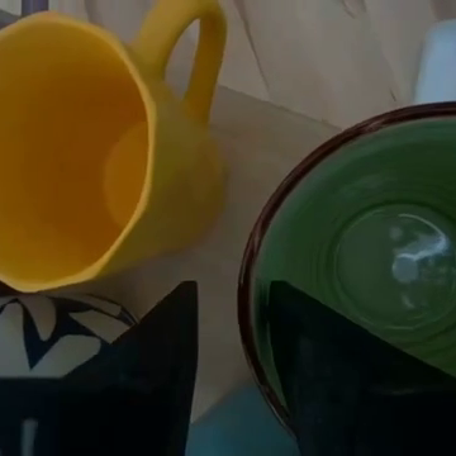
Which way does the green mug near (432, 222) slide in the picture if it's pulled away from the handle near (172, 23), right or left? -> Right
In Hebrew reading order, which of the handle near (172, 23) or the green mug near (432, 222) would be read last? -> The handle
